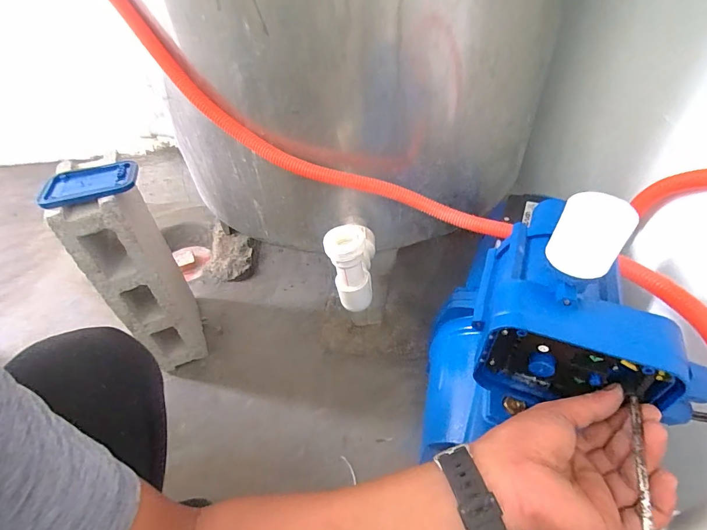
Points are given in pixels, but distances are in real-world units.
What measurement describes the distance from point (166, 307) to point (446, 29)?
638 mm

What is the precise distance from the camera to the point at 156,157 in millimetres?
1725

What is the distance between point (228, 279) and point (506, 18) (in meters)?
0.838

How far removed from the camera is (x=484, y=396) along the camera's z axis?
407 mm

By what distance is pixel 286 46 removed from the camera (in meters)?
0.459

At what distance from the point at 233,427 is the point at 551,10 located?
83.1cm

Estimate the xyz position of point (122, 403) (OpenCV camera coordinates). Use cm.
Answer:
(-23.3, 14.0, 38.0)

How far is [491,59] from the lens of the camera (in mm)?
482

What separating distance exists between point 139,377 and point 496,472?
13.44 inches

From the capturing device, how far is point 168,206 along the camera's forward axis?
1383mm

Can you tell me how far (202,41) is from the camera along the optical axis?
0.497 m

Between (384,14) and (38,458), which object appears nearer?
(38,458)

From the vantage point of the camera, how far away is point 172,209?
1.360 metres

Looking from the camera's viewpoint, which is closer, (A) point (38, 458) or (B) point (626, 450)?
(A) point (38, 458)

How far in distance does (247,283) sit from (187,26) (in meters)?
0.630

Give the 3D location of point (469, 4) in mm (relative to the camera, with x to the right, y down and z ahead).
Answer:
(128, -289, 418)

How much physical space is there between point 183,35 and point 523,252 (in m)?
0.511

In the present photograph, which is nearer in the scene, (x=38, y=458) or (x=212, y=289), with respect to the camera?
(x=38, y=458)

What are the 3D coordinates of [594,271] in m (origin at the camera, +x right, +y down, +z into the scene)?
(0.174, 0.004, 0.272)

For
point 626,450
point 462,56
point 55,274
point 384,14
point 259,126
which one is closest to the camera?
point 626,450

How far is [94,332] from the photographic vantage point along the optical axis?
36.3cm

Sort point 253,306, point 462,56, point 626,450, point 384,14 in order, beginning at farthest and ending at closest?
point 253,306 > point 462,56 > point 384,14 > point 626,450

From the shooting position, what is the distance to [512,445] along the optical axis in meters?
0.261
